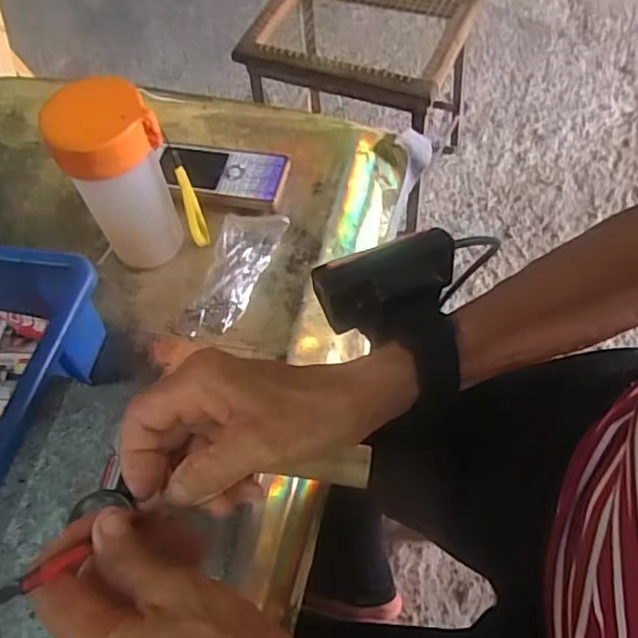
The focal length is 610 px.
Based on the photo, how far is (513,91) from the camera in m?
1.421

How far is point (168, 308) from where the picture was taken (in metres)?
0.489

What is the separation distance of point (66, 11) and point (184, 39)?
0.367 m

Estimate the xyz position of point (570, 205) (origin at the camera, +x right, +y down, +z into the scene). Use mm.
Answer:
(481, -210, 1219)

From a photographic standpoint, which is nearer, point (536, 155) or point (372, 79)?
point (372, 79)

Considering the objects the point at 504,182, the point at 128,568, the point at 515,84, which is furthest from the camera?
the point at 515,84

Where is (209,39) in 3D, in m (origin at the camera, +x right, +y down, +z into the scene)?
(-0.278, -0.690, 1.632)

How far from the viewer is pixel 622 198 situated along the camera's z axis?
121.5cm

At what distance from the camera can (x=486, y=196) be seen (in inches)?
49.21

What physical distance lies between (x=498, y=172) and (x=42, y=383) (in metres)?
1.107

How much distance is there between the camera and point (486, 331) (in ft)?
0.954

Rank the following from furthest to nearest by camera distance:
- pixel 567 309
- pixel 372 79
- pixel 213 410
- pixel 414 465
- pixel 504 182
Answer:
pixel 504 182, pixel 372 79, pixel 414 465, pixel 567 309, pixel 213 410

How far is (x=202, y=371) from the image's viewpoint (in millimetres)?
266

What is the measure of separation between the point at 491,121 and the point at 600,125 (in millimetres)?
217

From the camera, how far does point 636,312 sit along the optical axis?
0.316 m

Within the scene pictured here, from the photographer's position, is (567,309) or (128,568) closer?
(128,568)

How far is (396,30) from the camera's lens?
151.1 centimetres

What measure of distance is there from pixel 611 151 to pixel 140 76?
1.089m

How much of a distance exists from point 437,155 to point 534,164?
194 millimetres

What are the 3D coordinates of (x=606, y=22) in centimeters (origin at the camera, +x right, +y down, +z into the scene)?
(65.5, -66.6, 151.4)

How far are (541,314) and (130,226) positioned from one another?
0.318m

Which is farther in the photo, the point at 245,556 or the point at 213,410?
the point at 245,556

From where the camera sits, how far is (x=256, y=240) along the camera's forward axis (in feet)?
1.691
